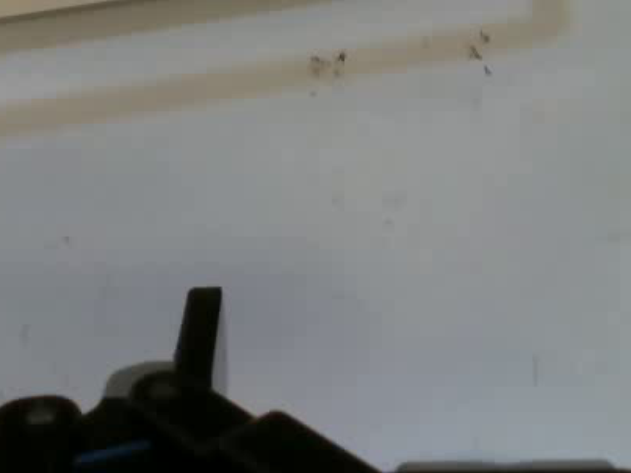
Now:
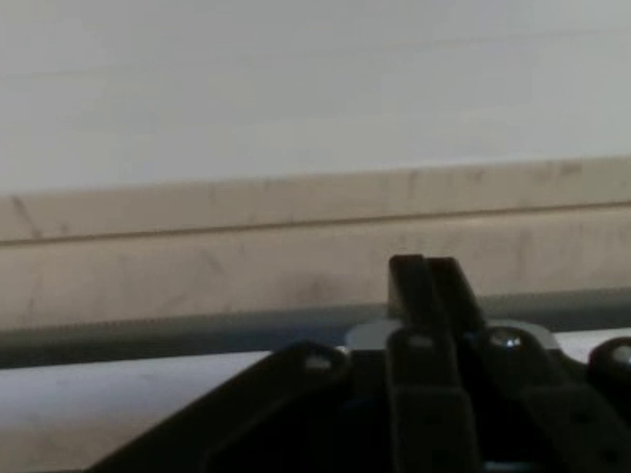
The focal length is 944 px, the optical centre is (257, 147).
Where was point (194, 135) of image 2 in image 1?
out of view
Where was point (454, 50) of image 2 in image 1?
out of view
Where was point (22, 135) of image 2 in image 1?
out of view
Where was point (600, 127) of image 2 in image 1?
out of view
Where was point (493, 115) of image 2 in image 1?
out of view
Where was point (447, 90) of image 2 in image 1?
out of view
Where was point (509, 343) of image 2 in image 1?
on the gripper
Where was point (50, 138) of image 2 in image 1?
out of view
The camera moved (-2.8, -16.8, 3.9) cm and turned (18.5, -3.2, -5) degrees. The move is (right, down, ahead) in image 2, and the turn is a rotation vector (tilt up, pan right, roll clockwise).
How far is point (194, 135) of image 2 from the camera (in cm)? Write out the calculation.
Match in image 1: out of view, so can't triangulate
Depth ~ 25.3 cm
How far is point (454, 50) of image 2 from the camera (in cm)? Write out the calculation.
Match in image 1: out of view, so can't triangulate
Depth ~ 28.4 cm
